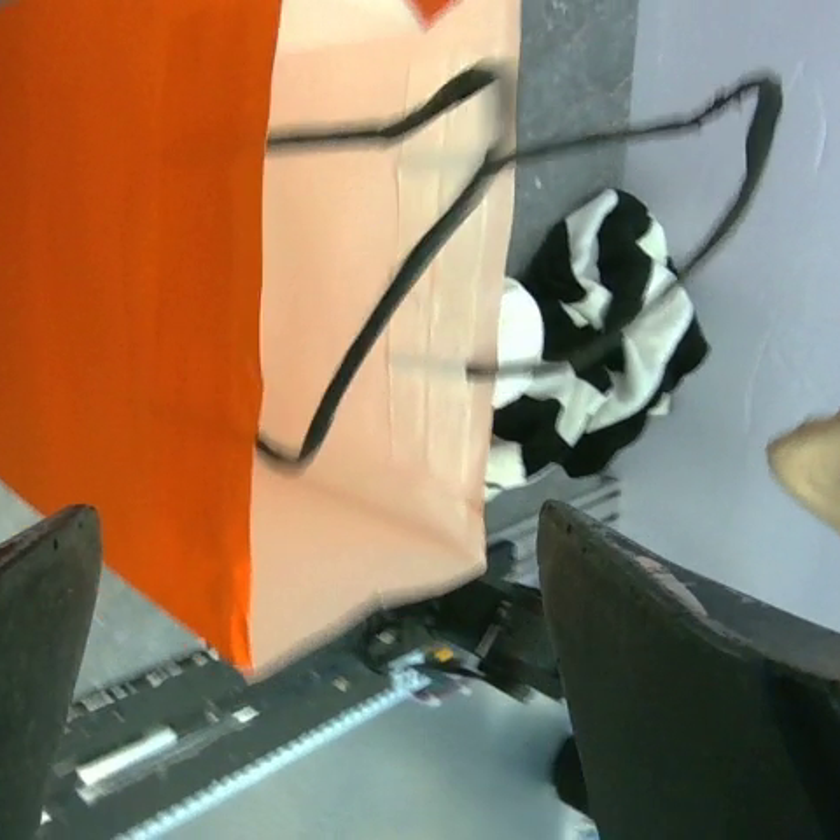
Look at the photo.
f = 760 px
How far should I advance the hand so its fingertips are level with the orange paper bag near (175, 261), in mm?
Roughly 91 mm.

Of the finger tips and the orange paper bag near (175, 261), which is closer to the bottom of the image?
The finger tips.

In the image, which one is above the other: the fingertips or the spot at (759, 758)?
The fingertips.

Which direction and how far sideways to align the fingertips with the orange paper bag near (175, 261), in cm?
Left 4.0 cm.

